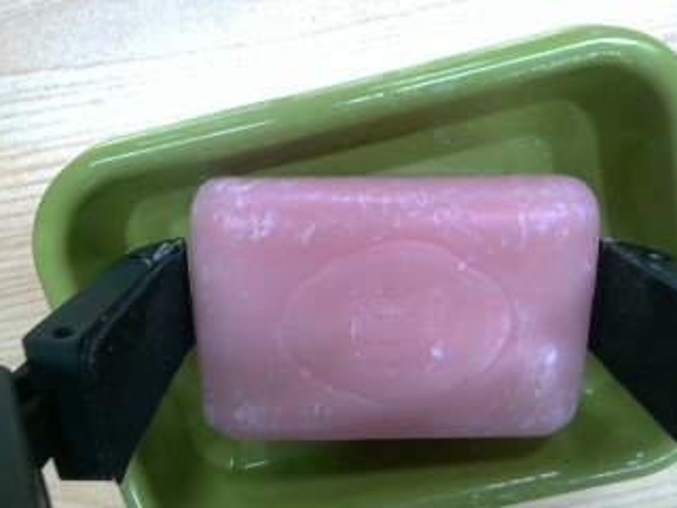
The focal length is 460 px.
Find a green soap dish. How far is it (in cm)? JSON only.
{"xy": [572, 100], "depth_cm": 10.0}
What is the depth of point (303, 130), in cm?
8.4
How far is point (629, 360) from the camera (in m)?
0.079
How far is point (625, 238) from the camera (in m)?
0.106
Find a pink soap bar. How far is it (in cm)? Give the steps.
Location: (392, 291)
Edges: (196, 309), (589, 306)
Apparent size = sqrt((589 - 196)^2 + (309 - 306)^2) = 393 px
Real size: about 6.7 cm
Distance = focal length * real size / apparent size = 460 * 6.7 / 393 = 7.8 cm
